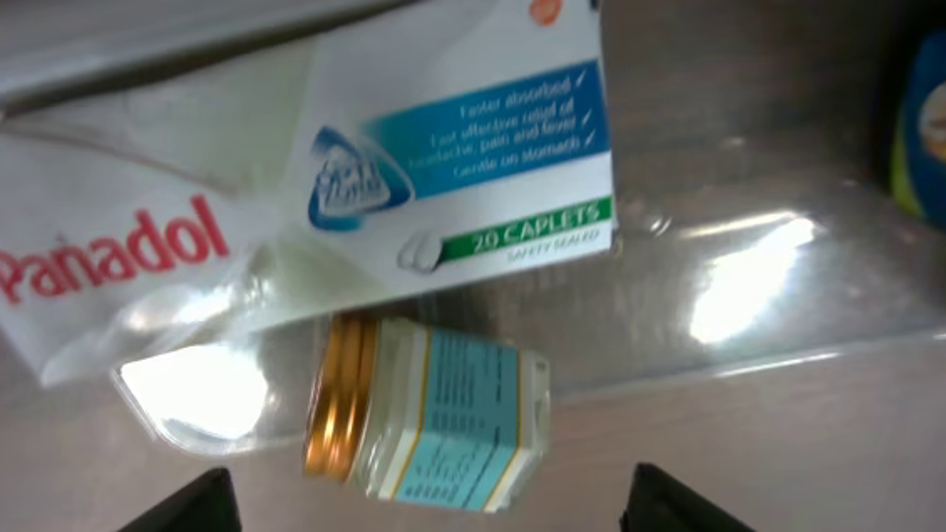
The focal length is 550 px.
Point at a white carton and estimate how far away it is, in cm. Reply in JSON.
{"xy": [362, 168], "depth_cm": 8.9}
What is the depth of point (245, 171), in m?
0.090
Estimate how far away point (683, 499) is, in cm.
7.8
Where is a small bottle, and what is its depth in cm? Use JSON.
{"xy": [429, 407], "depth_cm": 11.4}
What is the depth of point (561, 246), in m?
0.101
